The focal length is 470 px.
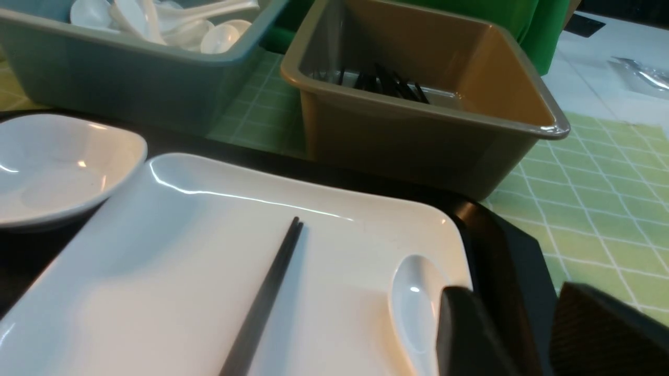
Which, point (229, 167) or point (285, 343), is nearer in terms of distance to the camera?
point (285, 343)

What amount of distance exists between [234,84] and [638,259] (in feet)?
1.297

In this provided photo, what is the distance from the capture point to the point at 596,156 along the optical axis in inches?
21.09

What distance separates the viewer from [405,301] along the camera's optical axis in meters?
0.303

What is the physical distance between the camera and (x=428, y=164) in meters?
0.395

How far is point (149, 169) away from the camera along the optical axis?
0.335 metres

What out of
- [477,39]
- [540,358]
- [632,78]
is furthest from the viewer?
[632,78]

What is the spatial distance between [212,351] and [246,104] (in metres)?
0.317

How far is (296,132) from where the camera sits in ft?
1.561

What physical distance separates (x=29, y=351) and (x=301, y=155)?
26.3 centimetres

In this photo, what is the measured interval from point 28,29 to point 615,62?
3.001 ft

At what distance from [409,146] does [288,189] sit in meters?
0.104

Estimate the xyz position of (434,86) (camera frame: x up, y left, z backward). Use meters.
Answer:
(0.144, -0.118, -0.619)

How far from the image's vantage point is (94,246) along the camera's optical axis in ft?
0.936

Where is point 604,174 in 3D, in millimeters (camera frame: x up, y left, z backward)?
(24, -275, -504)

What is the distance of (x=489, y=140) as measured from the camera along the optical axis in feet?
1.198

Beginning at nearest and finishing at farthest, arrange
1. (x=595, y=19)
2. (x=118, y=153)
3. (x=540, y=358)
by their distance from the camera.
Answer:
1. (x=540, y=358)
2. (x=118, y=153)
3. (x=595, y=19)

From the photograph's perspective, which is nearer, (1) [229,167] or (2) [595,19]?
(1) [229,167]

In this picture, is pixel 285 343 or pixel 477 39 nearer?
pixel 285 343

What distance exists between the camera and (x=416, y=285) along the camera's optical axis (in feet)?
1.036

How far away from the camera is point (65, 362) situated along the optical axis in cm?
23.0

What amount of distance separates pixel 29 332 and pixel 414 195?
276 mm

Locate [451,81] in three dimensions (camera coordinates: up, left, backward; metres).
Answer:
(0.149, -0.138, -0.612)
